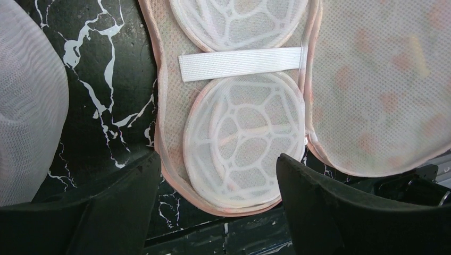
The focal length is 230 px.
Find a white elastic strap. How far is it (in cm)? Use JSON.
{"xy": [210, 66], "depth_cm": 20.2}
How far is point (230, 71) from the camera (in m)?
0.209
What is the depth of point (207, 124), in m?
0.220
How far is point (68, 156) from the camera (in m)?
0.189
